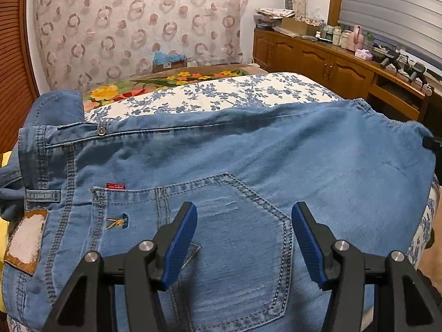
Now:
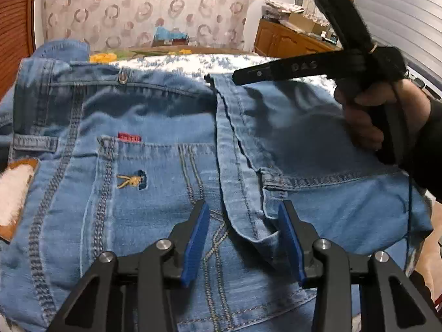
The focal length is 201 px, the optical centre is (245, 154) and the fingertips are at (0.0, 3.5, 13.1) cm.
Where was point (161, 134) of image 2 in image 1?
[141, 178]
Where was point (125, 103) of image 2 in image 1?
[108, 152]
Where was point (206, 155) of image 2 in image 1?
[177, 195]
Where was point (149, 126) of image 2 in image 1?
[131, 169]
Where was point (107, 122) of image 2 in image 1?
[96, 172]
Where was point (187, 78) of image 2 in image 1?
[161, 117]
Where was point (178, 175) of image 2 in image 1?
[153, 215]
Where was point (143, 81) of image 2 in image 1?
[119, 129]
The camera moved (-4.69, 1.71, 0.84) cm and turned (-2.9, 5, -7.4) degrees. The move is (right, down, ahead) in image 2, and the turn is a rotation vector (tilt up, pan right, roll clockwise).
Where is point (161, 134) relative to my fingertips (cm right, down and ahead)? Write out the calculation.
Same point in image 1: (141, 178)
Lens distortion: too large to triangulate
Depth by eye: about 15.5 cm
Right of the camera: about -7.0 cm
Down from the camera: about -1.6 cm
Offset = (right, down, depth) - fingertips = (-7.0, -1.6, 15.5) - (0.0, 3.5, 13.1) = (-7.0, -5.1, 2.4) cm
If I closed now, would that point be between the fingertips? no
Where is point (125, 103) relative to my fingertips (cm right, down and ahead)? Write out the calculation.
Same point in image 1: (108, 152)
Lens distortion: too large to triangulate
Depth by eye: about 14.7 cm
Right of the camera: about -10.5 cm
Down from the camera: about -4.4 cm
Offset = (right, down, depth) - fingertips = (-10.5, -4.4, 14.7) - (0.0, 3.5, 13.1) = (-10.5, -7.9, 1.6) cm
If I closed now, would that point be between the fingertips? no
